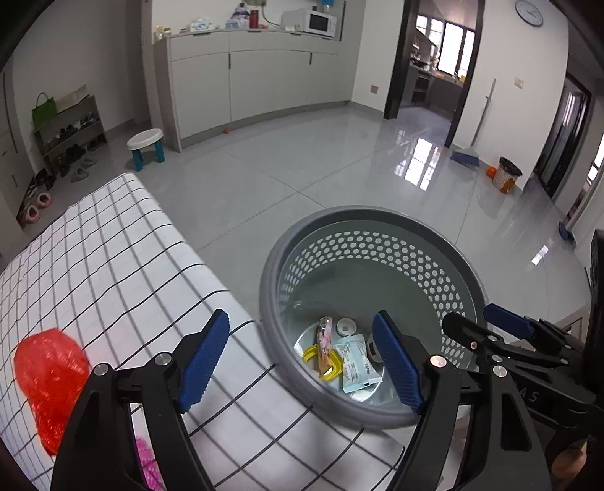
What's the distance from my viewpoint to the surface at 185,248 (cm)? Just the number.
26.0
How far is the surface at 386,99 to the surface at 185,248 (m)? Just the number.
2.671
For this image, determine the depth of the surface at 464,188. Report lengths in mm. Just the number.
1366
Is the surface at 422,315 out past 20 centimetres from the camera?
Yes.
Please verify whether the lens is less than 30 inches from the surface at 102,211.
Yes.
